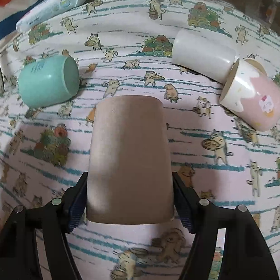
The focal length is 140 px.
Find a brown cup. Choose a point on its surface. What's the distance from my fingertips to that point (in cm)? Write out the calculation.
Where the fingertips would meet: pixel (131, 176), depth ≈ 12.9 cm
Brown cup: pixel (129, 157), depth ≈ 9.3 cm
Ahead = object depth - fingertip depth = 9.3 - 12.9 = -3.6 cm
Right of the fingertips ≈ -0.2 cm
Down from the fingertips ≈ -2.3 cm
Distance = sqrt(ahead^2 + right^2 + down^2) = sqrt((-3.6)^2 + (-0.2)^2 + (-2.3)^2) = 4.3 cm
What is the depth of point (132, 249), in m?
0.110
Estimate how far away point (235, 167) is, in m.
0.137
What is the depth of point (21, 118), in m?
0.235
